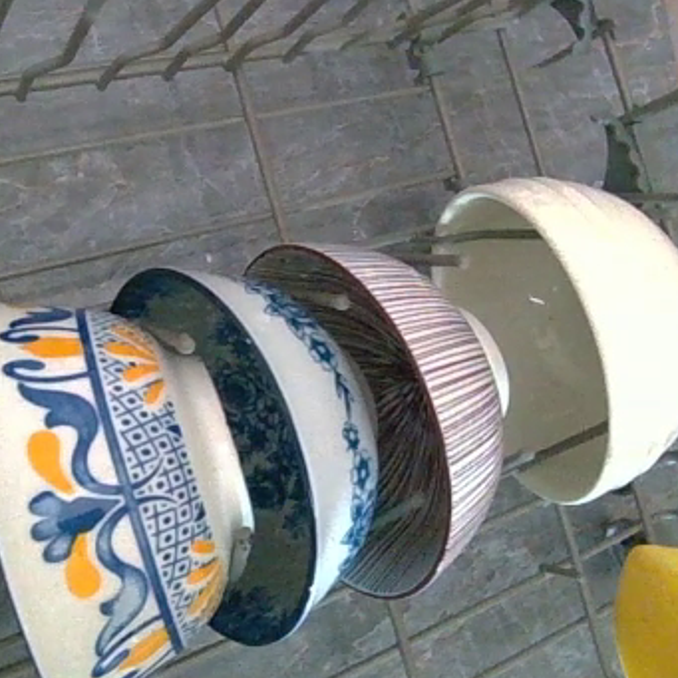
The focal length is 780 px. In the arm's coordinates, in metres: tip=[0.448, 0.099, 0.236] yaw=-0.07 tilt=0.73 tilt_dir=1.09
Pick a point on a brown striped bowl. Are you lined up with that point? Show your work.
Brown striped bowl: pixel (422, 358)
Where the gripper would land if lowered straight down: (156, 522)
Error right in the picture ≈ 0.064 m
Error up in the picture ≈ 0.039 m
Picture right, in the arm's axes = (cos(yaw), sin(yaw)) = (cos(-0.07), sin(-0.07)) = (0.998, -0.070)
Picture up, in the arm's axes = (-sin(yaw), cos(yaw)) = (0.070, 0.998)
Move = error right × picture right + error up × picture up = 0.064 × (0.998, -0.070) + 0.039 × (0.070, 0.998) = (0.067, 0.034) m
Goal = tip + move = (0.448, 0.099) + (0.067, 0.034) = (0.515, 0.133) m
Distance to move = √(0.067² + 0.034²) = 0.075 m
Lined up (within 0.02 m)? 0.075 ≥ 0.02, so no
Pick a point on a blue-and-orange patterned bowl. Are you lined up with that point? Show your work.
Blue-and-orange patterned bowl: pixel (108, 462)
Where the gripper would land if lowered straight down: (156, 522)
Error right in the picture ≈ -0.012 m
Error up in the picture ≈ 0.013 m
Picture right, in the arm's axes = (cos(yaw), sin(yaw)) = (cos(-0.07), sin(-0.07)) = (0.998, -0.070)
Picture up, in the arm's axes = (-sin(yaw), cos(yaw)) = (0.070, 0.998)
Move = error right × picture right + error up × picture up = -0.012 × (0.998, -0.070) + 0.013 × (0.070, 0.998) = (-0.011, 0.014) m
Goal = tip + move = (0.448, 0.099) + (-0.011, 0.014) = (0.437, 0.113) m
Distance to move = √((-0.011)² + 0.014²) = 0.018 m
Lined up (within 0.02 m)? 0.018 < 0.02, so yes
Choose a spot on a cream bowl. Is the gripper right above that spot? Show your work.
Cream bowl: pixel (593, 307)
Where the gripper would land if lowered straight down: (156, 522)
Error right in the picture ≈ 0.122 m
Error up in the picture ≈ 0.056 m
Picture right, in the arm's axes = (cos(yaw), sin(yaw)) = (cos(-0.07), sin(-0.07)) = (0.998, -0.070)
Picture up, in the arm's axes = (-sin(yaw), cos(yaw)) = (0.070, 0.998)
Move = error right × picture right + error up × picture up = 0.122 × (0.998, -0.070) + 0.056 × (0.070, 0.998) = (0.126, 0.047) m
Goal = tip + move = (0.448, 0.099) + (0.126, 0.047) = (0.574, 0.146) m
Distance to move = √(0.126² + 0.047²) = 0.134 m
Lined up (within 0.02 m)? 0.134 ≥ 0.02, so no
